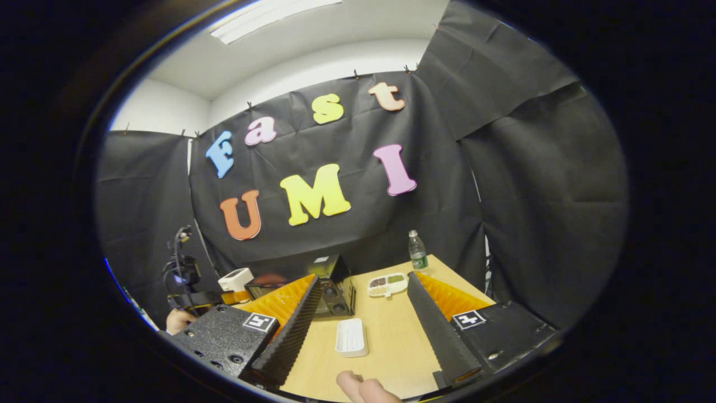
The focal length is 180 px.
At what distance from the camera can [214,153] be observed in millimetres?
867

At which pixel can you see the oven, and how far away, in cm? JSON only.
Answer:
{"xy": [333, 288], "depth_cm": 47.1}

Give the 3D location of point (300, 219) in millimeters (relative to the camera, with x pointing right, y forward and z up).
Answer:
(-325, 943, -85)

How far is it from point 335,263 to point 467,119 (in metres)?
1.012

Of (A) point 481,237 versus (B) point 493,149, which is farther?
(A) point 481,237

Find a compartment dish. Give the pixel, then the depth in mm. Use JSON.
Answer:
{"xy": [386, 284], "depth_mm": 656}

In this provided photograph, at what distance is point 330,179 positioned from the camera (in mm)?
954

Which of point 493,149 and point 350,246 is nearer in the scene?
point 493,149

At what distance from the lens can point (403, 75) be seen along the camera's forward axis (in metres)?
0.942

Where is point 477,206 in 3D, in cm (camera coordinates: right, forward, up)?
(72.4, 92.8, -0.9)

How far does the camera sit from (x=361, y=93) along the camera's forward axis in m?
0.960

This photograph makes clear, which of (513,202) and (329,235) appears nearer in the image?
(513,202)

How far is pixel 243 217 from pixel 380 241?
32.59 inches

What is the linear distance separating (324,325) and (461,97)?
130.8cm

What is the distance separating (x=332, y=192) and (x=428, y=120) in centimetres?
78.0

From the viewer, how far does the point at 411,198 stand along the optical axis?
3.091 feet

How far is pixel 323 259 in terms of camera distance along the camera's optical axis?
0.668 metres

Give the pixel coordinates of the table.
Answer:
(391, 346)

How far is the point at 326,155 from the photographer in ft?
3.161

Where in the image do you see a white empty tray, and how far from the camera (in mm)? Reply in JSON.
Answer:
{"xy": [351, 337], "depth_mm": 353}

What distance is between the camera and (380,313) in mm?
483
